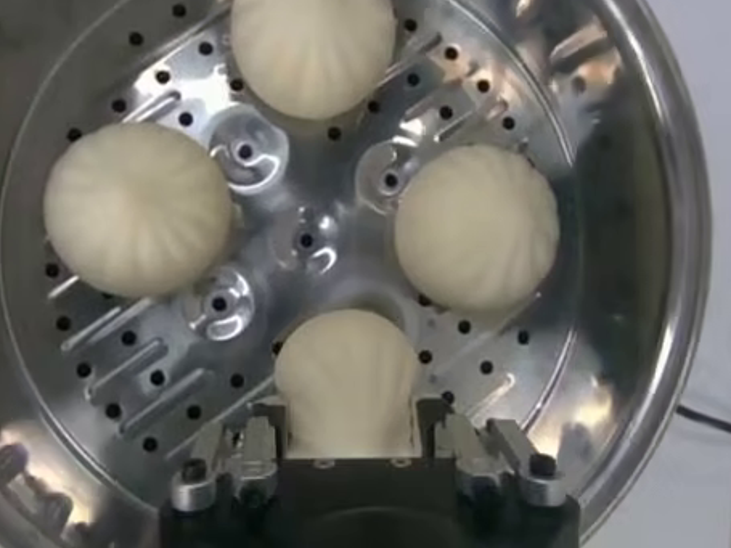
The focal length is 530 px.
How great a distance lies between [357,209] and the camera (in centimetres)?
25.3

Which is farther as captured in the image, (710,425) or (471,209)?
(710,425)

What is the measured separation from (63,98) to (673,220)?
0.27 meters

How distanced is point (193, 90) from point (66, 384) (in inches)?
5.86

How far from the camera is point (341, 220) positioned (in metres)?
0.25

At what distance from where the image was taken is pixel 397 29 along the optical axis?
0.861 ft

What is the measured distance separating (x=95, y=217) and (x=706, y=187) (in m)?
0.23

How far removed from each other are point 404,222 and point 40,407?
0.589ft

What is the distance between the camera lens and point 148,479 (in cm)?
23.2

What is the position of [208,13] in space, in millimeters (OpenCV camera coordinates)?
(-76, -124, 250)

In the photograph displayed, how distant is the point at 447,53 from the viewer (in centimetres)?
26.5

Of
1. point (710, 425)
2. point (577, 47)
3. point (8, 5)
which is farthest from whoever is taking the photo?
point (710, 425)

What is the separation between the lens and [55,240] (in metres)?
0.20

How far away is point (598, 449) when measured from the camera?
20.6 centimetres

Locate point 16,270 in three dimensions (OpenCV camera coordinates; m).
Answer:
(-0.156, -0.002, 0.225)

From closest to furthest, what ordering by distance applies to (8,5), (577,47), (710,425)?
(8,5) < (577,47) < (710,425)

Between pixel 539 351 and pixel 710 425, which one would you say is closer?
pixel 539 351

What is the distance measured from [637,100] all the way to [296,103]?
0.14m

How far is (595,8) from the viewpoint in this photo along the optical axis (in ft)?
0.72

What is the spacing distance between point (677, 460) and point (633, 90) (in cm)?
34.3

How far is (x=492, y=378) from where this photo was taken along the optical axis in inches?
10.07

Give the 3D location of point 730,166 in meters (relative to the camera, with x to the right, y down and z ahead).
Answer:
(0.298, -0.088, 0.457)

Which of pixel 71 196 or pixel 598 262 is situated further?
pixel 598 262
